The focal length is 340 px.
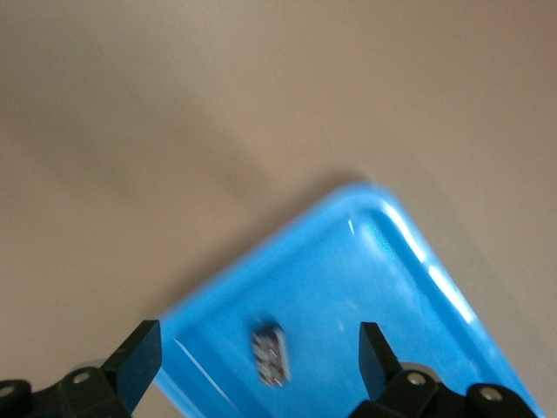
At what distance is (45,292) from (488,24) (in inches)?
17.76

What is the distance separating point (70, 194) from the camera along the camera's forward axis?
29.6 centimetres

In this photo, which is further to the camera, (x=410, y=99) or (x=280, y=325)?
(x=280, y=325)

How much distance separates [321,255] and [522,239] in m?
0.183

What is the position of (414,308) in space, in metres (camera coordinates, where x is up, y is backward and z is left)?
(-0.089, -0.310, -0.123)

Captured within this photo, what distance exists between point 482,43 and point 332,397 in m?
0.343

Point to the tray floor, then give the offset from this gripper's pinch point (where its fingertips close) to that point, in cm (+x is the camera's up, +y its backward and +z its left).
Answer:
(348,270), offset (1.0, -14.0, -7.1)

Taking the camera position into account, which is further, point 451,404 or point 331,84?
point 331,84

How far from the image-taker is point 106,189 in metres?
0.296

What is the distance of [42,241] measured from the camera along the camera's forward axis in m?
0.304

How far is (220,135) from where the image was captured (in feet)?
0.941

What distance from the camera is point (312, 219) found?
0.876 feet

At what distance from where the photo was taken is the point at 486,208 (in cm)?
29.7

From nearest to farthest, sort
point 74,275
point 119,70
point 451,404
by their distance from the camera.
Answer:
point 451,404
point 119,70
point 74,275

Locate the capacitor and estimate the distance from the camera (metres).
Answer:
(270,353), 0.312 metres

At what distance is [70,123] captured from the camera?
0.285 metres

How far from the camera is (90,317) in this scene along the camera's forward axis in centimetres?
31.8

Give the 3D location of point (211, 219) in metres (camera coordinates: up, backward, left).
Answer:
(-0.006, -0.300, 0.062)

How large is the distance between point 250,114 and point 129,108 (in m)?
0.102
